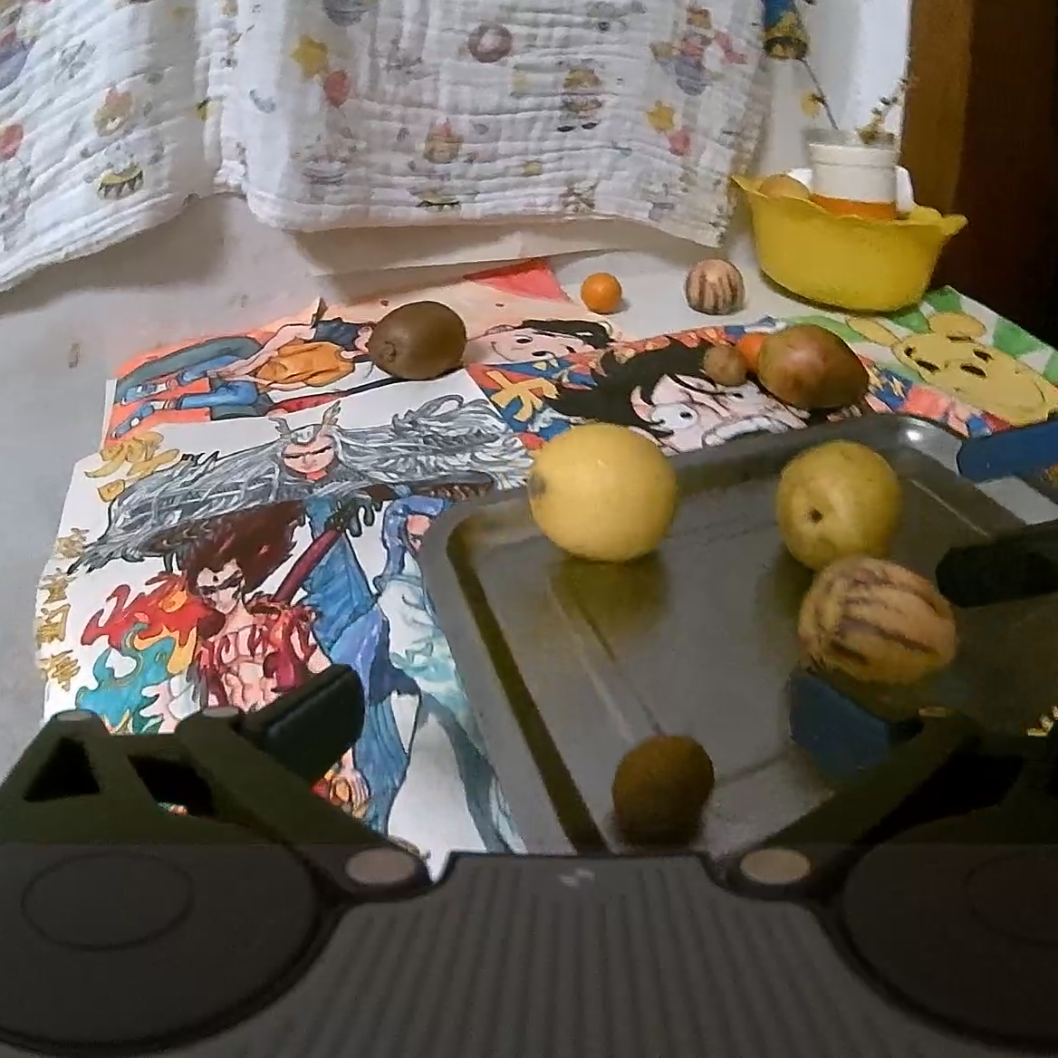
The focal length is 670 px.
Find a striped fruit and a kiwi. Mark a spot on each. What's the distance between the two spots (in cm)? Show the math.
Striped fruit: pixel (870, 618), depth ≈ 18.6 cm
Kiwi: pixel (418, 340), depth ≈ 39.8 cm
Difference across the image ≈ 23.1 cm
Depth difference = 39.8 - 18.6 = 21.2 cm
Straight-line distance = √(difference across the image² + depth difference²) = √(23.1² + 21.2²) = 31.4 cm
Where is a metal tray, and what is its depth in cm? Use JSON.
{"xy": [579, 658], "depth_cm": 23.5}
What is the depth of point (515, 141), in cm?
47.6
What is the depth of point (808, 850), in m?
0.062
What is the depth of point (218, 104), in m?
0.362
